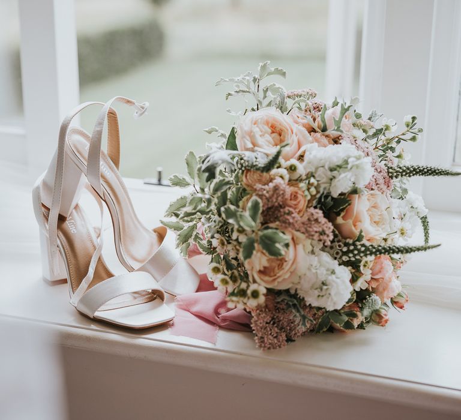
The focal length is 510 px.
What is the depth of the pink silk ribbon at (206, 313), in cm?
89.8
